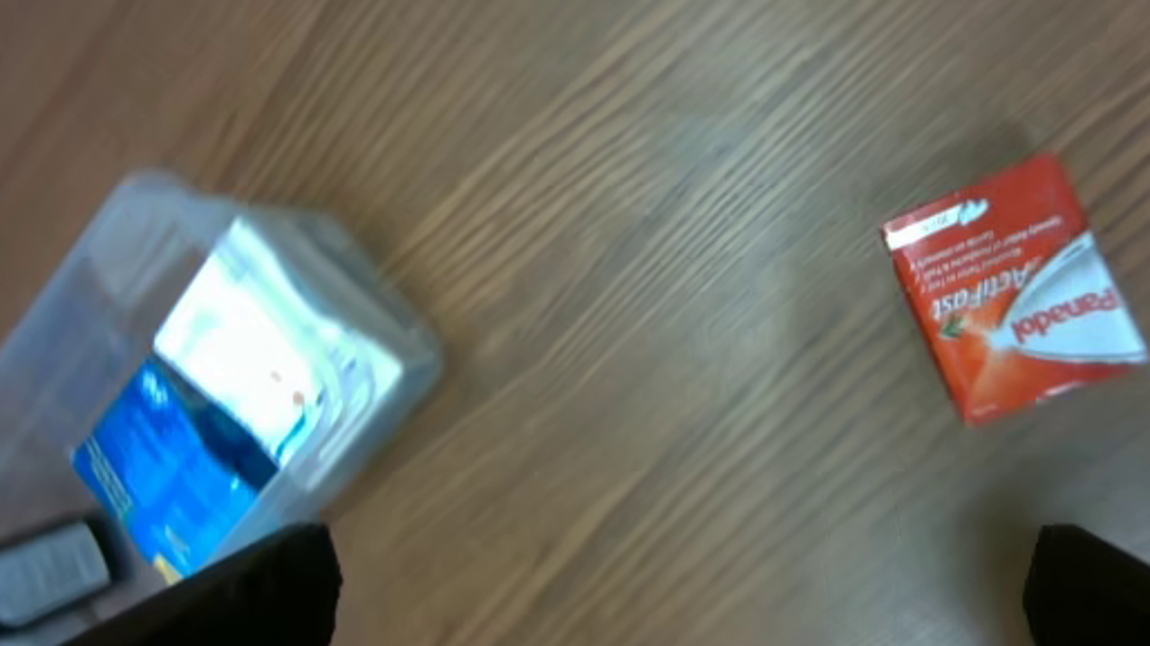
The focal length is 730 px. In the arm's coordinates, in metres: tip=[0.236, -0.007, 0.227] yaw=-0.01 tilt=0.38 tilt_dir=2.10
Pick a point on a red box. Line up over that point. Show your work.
Red box: pixel (1019, 305)
Going straight down, the gripper lands at: (780, 319)
Gap right in the image ~ 0.093 m
Gap up in the image ~ 0.013 m
Image right, in the arm's axes = (cos(yaw), sin(yaw)) = (cos(-0.01), sin(-0.01)) = (1.000, -0.010)
Image up, in the arm's axes = (-sin(yaw), cos(yaw)) = (0.010, 1.000)
Move = gap right * image right + gap up * image up = 0.093 * (1.000, -0.010) + 0.013 * (0.010, 1.000) = (0.093, 0.012) m
Goal = tip + move = (0.236, -0.007) + (0.093, 0.012) = (0.329, 0.005) m
Distance to move = sqrt(0.093**2 + 0.012**2) = 0.094 m
Already lined up (within 0.02 m)? 0.094 >= 0.02, so no
